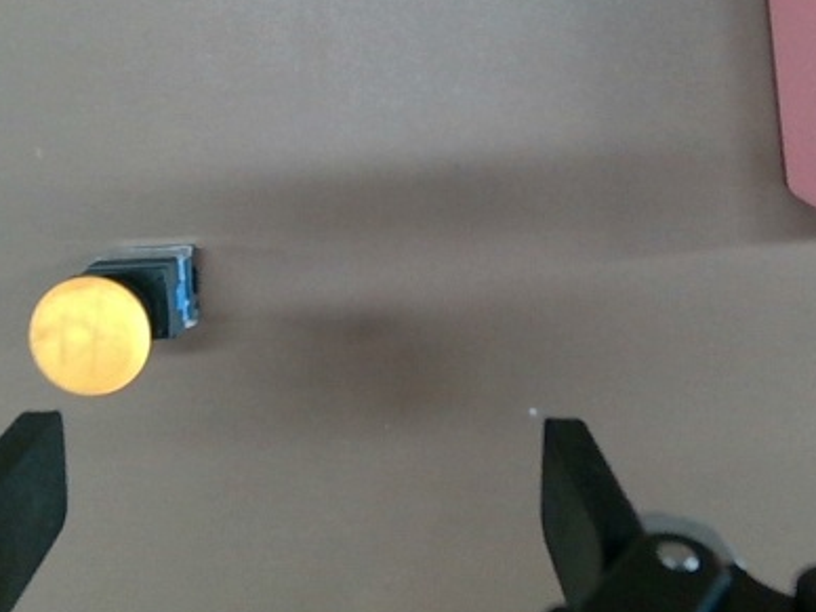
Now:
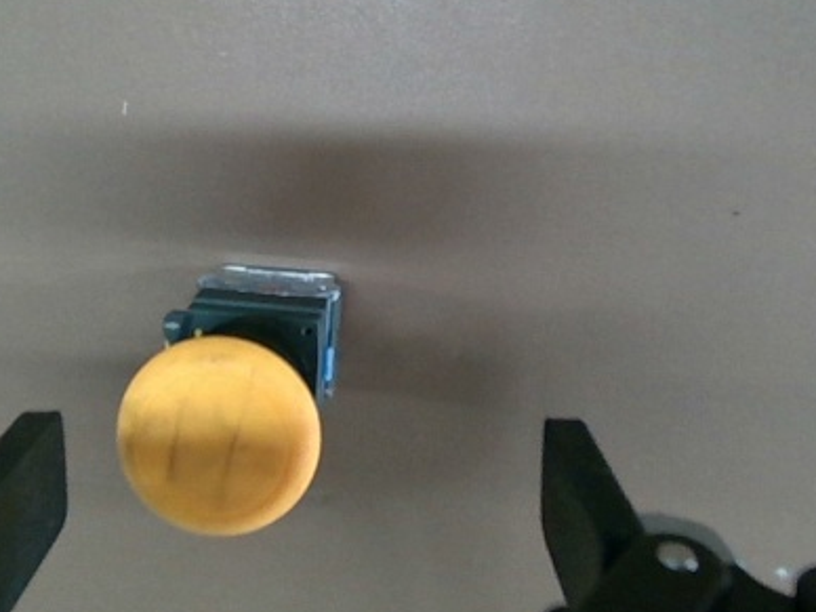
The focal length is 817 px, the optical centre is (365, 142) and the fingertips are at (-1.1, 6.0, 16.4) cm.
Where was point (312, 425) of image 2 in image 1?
[142, 322]
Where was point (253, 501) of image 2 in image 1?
[112, 370]
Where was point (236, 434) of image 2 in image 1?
[96, 330]
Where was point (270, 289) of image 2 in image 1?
[144, 256]
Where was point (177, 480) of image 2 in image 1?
[67, 362]
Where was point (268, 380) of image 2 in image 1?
[112, 298]
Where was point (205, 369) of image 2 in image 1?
[73, 294]
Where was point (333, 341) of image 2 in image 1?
[182, 285]
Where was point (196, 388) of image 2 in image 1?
[70, 305]
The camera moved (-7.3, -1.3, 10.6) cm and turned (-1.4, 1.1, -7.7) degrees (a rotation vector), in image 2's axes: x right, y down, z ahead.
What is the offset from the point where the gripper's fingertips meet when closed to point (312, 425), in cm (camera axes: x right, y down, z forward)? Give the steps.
Match in image 1: (142, 322)
Lens distortion: small
With the camera's turn undone = (142, 322) rotated by (1.4, -1.1, 7.7) degrees = (105, 270)
Parallax in x = 105 - 312 = -207 px
Pixels from centre = 105 - 365 = -260 px
Depth = (focal length * move right - pixels from centre * move ahead) / parallax = (817 * (-7.3) - (-260) * 10.6) / (-207) = (-5964.1 - (-2756)) / (-207) = -3208.1 / (-207) = 15.5 cm
Right of the camera = (x - centre x) * depth / focal length = (312 - 365) * 15.5 / 817 = -1.0 cm
Down from the camera = (y - centre y) * depth / focal length = (425 - 142) * 15.5 / 817 = 5.4 cm
Offset = (right, down, depth) - fingertips = (-1.0, 5.4, 15.5) - (-1.1, 6.0, 16.4) = (0.1, -0.6, -0.9) cm
Would the fingertips close on that exact spot? yes
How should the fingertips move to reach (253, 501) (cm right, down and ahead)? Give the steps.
Match in image 1: (112, 370)
Lens distortion: small
With the camera's turn undone = (112, 370) rotated by (1.4, -1.1, 7.7) degrees = (69, 313)
Parallax in y = 313 - 501 = -188 px
Pixels from centre = 313 - 142 = 171 px
Depth = (focal length * move down - pixels from centre * move ahead) / parallax = (817 * (-1.3) - 171 * 10.6) / (-188) = (-1062.1 - 1812.6) / (-188) = -2874.7 / (-188) = 15.3 cm
Right of the camera = (x - centre x) * depth / focal length = (253 - 365) * 15.3 / 817 = -2.1 cm
Down from the camera = (y - centre y) * depth / focal length = (501 - 142) * 15.3 / 817 = 6.7 cm
Offset = (right, down, depth) - fingertips = (-2.1, 6.7, 15.3) - (-1.1, 6.0, 16.4) = (-1.0, 0.7, -1.1) cm
Would the fingertips close on that exact spot? yes
